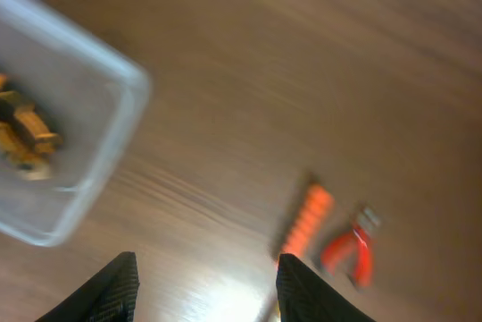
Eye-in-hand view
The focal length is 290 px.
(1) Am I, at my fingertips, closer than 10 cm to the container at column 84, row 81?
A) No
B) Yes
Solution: A
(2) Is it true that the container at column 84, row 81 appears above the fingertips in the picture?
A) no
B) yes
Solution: B
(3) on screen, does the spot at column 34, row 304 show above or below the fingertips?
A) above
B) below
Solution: B
